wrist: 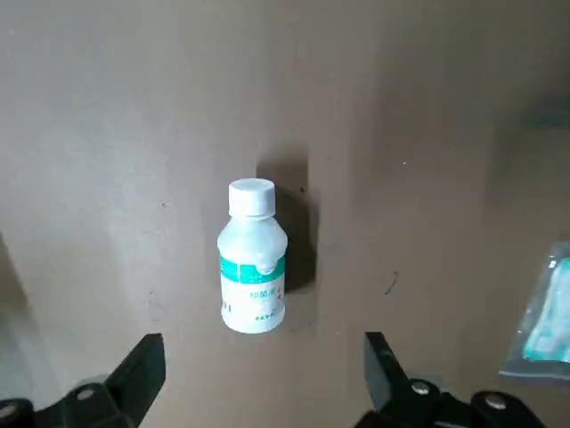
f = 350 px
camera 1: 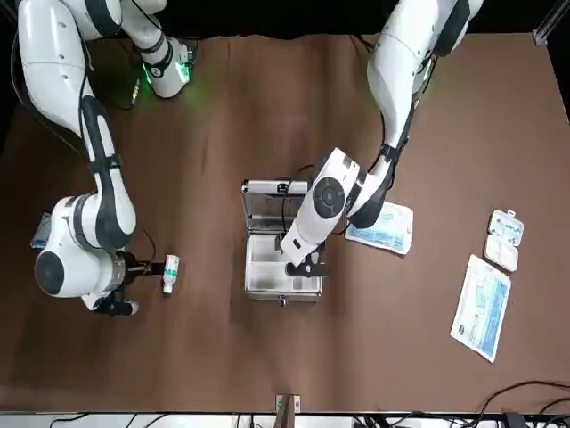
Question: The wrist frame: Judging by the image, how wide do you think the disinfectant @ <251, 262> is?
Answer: 4.1 cm.

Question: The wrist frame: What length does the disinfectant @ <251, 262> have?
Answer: 10.4 cm.

